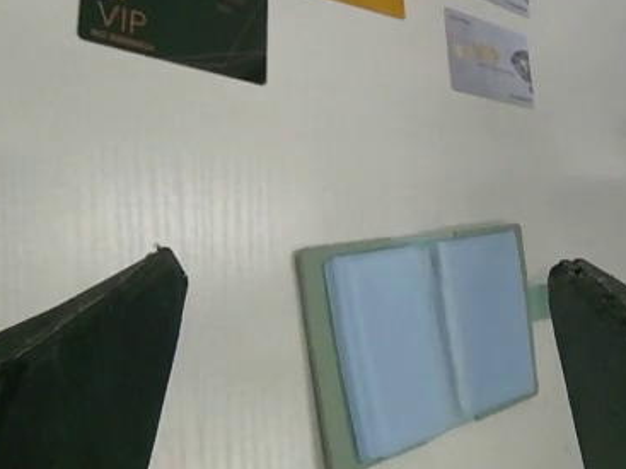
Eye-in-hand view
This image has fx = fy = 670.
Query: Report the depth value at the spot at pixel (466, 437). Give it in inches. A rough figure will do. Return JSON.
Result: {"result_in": 14}
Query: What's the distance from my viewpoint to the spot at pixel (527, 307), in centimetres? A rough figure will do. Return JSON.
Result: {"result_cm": 39}
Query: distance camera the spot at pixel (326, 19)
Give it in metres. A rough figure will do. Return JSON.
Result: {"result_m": 0.34}
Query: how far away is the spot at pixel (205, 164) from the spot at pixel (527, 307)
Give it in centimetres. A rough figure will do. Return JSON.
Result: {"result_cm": 22}
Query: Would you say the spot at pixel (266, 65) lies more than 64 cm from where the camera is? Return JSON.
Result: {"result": false}
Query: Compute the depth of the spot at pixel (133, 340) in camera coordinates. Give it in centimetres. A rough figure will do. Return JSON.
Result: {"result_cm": 13}
